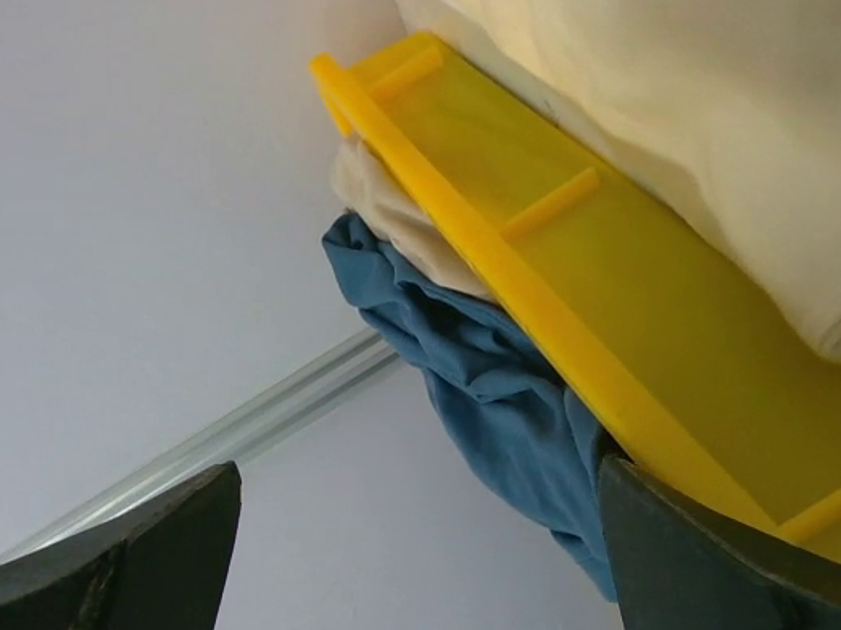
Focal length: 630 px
What sign is the yellow crate at (674, 306)'s horizontal offset from centre if leftward counts as positive, positive or negative?
A: positive B: negative
B
If this image were split down the middle into two tiles, which tile would lack the part of the yellow crate at (674, 306), left or right?
A: left B: right
A
